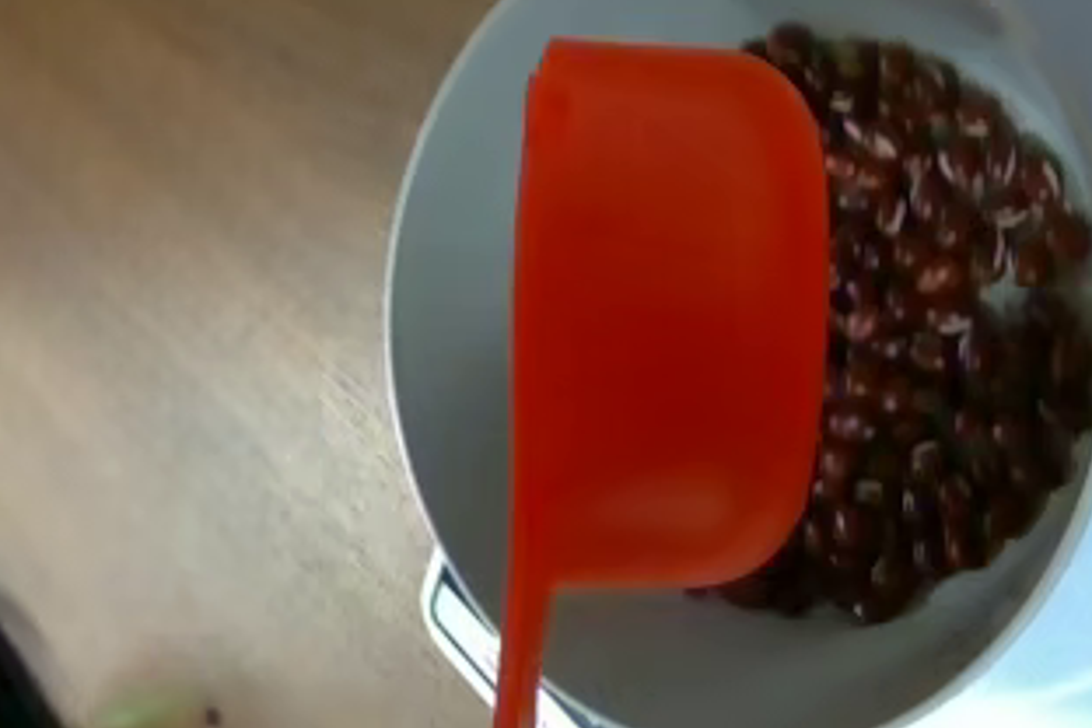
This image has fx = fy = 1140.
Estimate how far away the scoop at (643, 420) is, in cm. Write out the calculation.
Real size ~ 2.8 cm
Opposite edges: (514, 415), (818, 429)
Apparent size = sqrt((818 - 514)**2 + (429 - 415)**2) = 304 px
Depth = focal length * real size / apparent size = 1140 * 2.8 / 304 = 10.5 cm
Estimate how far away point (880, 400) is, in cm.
18.1
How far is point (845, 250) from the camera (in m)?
0.180
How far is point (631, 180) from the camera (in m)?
0.101
